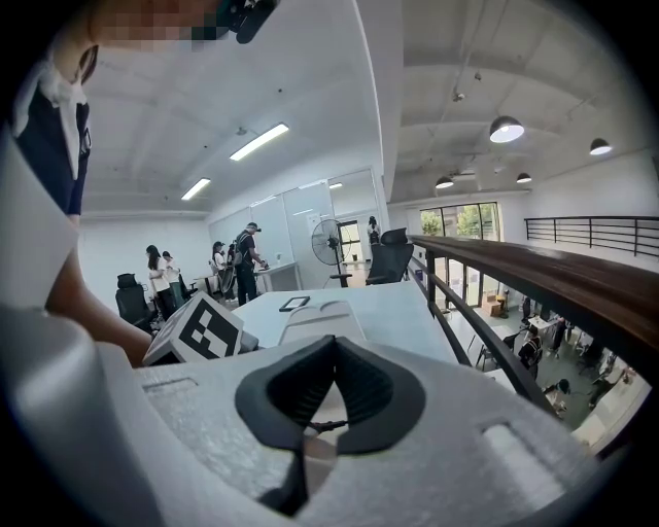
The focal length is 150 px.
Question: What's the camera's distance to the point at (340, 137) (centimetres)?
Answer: It's 275.0 cm away.

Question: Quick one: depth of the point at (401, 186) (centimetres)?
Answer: It's about 479.4 cm away.

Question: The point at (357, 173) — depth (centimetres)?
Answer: I'd say 285.2 cm.

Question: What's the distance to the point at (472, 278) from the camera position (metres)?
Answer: About 4.651 m from the camera.

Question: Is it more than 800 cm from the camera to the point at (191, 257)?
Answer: Nope

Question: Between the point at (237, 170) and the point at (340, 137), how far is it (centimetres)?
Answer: roughly 263.9 cm

